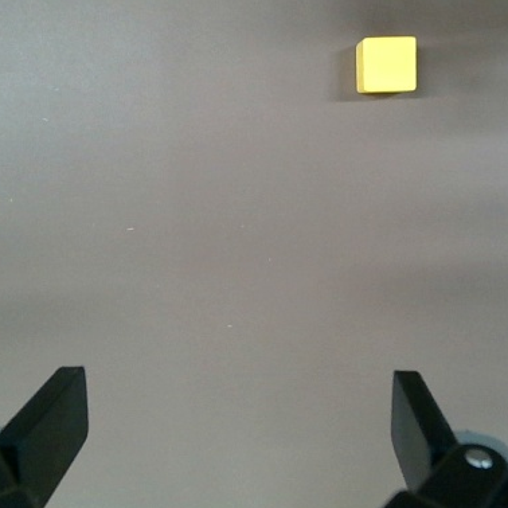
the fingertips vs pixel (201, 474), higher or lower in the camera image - Higher
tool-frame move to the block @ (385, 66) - Right: 4.4 inches, then up: 5.5 inches, then forward: 13.3 inches
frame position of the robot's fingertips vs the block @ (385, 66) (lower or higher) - Lower
